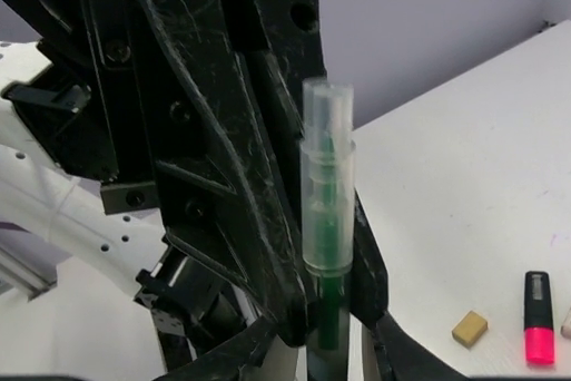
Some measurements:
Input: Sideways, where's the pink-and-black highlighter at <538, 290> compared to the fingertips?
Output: 205mm right
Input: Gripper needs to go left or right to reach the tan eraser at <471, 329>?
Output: right
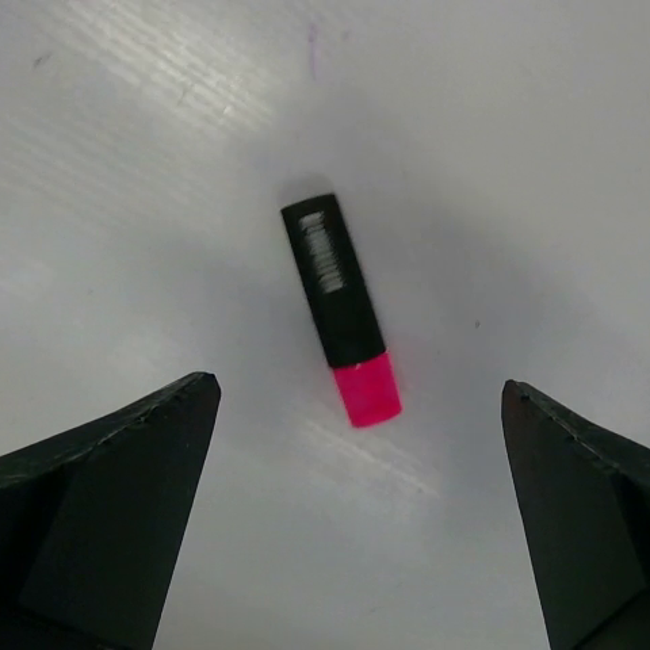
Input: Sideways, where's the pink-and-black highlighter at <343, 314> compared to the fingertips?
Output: 9mm left
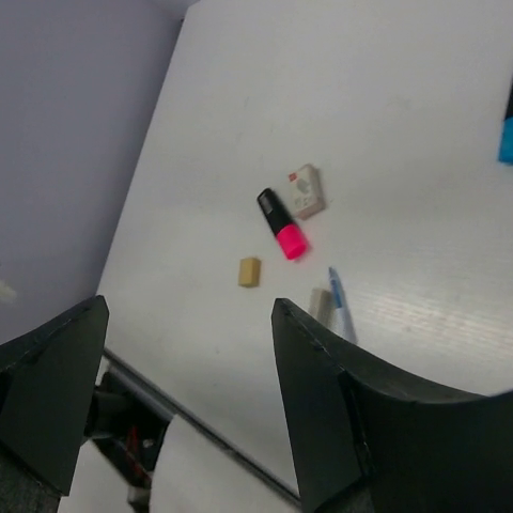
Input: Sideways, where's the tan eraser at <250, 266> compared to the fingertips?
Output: 59mm right
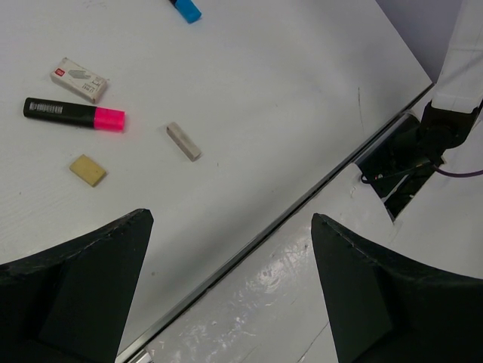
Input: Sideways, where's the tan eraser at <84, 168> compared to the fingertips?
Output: 172mm left
